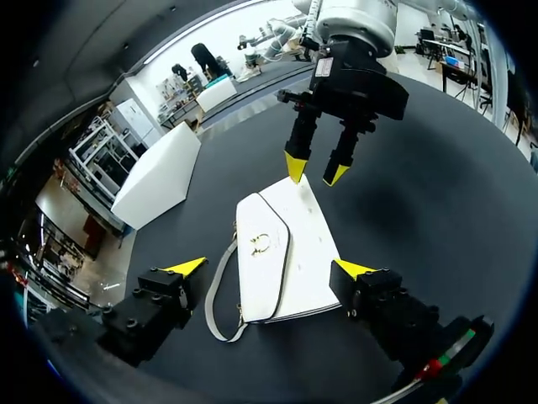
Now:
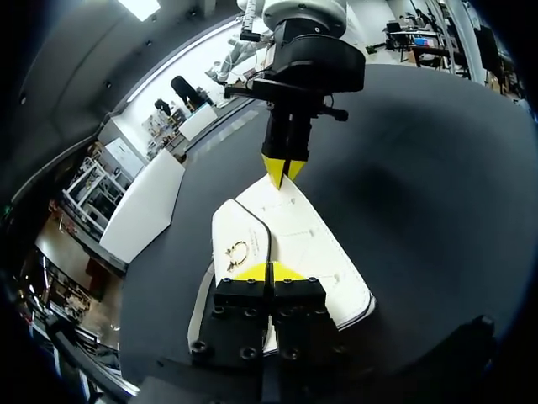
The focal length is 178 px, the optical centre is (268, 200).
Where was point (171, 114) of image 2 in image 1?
[187, 79]
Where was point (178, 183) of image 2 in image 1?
[194, 158]
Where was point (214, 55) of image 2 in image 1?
[240, 26]
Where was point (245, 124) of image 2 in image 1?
[266, 110]
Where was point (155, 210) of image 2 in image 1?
[172, 184]
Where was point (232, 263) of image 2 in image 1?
[256, 250]
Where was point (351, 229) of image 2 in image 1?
[352, 238]
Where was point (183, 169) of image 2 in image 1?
[199, 143]
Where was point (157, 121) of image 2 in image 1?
[172, 85]
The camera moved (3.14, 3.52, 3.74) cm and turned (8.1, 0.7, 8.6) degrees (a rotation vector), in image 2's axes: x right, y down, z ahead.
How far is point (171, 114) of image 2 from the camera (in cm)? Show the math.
Same point in image 1: (187, 79)
Lens distortion: too large to triangulate
Estimated depth ≈ 448.1 cm
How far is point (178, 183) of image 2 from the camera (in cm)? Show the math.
Same point in image 1: (194, 158)
Lens distortion: too large to triangulate
Estimated depth ≈ 65.1 cm
